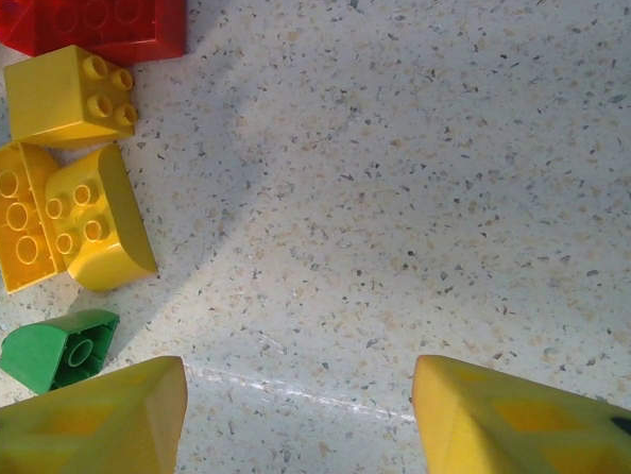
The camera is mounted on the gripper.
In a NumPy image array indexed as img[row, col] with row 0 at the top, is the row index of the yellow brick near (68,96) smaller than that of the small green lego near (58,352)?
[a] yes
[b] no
a
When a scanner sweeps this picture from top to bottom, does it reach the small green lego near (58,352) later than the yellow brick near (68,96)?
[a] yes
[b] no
a
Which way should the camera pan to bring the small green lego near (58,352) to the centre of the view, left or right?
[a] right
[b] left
b
